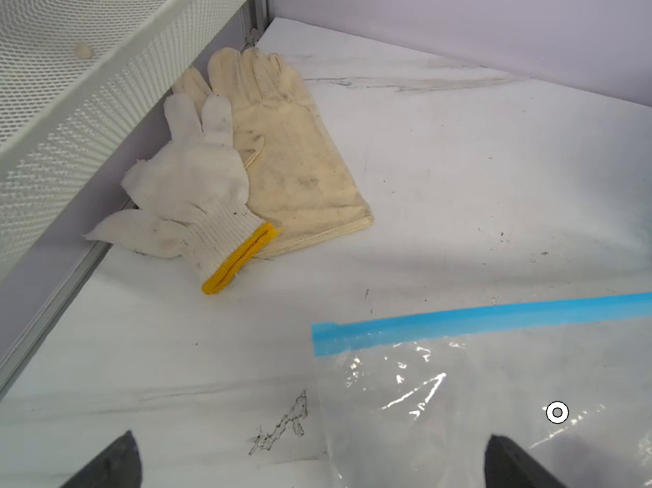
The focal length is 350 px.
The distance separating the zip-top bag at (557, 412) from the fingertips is 214 mm.
